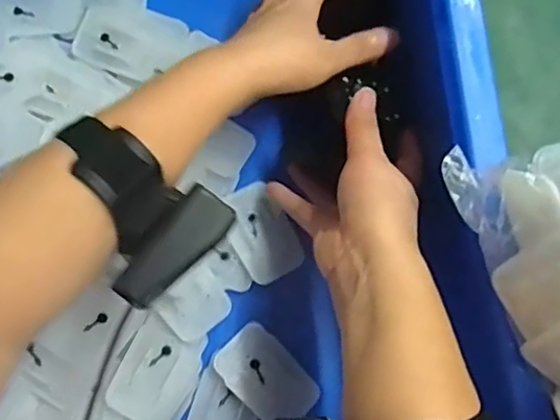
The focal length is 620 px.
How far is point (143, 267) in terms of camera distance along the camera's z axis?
0.32m

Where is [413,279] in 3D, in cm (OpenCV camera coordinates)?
(6.5, 3.3, 30.5)

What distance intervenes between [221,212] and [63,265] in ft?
0.28

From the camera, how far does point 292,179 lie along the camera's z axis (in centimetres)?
45.3

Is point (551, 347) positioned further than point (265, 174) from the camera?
No

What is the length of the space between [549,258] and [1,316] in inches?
9.55

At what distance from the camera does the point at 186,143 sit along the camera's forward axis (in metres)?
0.34

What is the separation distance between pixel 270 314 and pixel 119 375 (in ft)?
0.35

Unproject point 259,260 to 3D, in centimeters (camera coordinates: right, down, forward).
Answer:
(-1.5, 3.5, 44.6)

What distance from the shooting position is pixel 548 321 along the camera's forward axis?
279 millimetres

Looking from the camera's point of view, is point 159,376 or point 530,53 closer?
point 530,53

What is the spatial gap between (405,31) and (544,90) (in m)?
0.10

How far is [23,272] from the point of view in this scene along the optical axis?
285 millimetres

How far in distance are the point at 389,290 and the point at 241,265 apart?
0.16m

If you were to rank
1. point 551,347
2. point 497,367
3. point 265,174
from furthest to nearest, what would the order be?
point 265,174 > point 497,367 > point 551,347

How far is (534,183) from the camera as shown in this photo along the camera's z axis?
0.851 feet

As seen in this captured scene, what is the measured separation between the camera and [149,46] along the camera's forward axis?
0.47 meters

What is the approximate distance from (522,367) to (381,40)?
0.21m

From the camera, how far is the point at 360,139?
1.188 feet

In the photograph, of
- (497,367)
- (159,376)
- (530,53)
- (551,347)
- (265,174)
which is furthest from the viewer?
(265,174)

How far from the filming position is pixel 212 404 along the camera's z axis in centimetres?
42.7

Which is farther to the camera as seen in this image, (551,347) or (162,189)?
(162,189)

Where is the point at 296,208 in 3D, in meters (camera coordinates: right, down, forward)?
(0.011, -0.001, 0.412)
